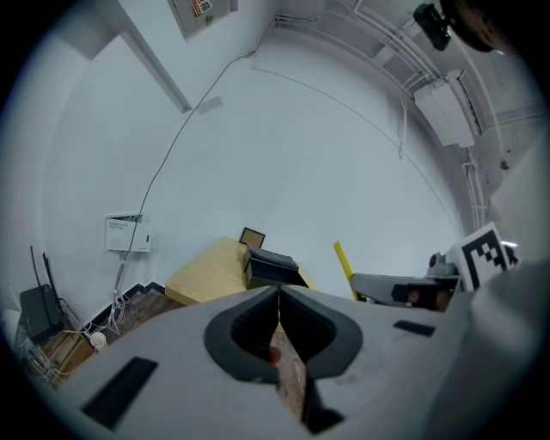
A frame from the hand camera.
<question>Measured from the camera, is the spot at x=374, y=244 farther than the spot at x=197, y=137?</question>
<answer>yes</answer>
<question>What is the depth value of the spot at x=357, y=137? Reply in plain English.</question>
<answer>I'd estimate 88.9cm.</answer>
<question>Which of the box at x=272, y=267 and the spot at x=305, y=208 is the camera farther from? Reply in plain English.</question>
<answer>The spot at x=305, y=208 is the farther one.</answer>
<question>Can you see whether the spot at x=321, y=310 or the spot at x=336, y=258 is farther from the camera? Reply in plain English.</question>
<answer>The spot at x=336, y=258, it's more distant.</answer>
